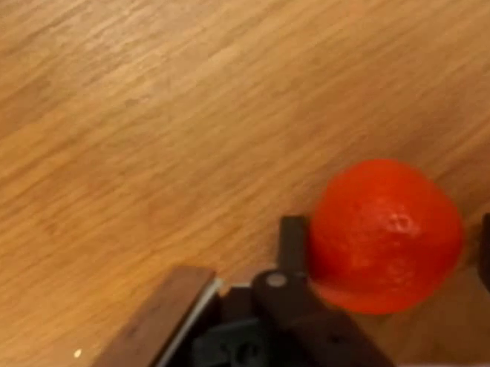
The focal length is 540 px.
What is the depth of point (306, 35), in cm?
17.3
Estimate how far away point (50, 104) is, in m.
0.177
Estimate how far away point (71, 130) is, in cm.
17.8
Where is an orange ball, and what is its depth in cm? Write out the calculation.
Position in the image: (384, 237)
Endpoints: (386, 159), (386, 313)
Size in the image = 313 - 159 = 154 px
Real size ~ 4.6 cm
Depth = focal length * real size / size in the image = 540 * 4.6 / 154 = 16.1 cm
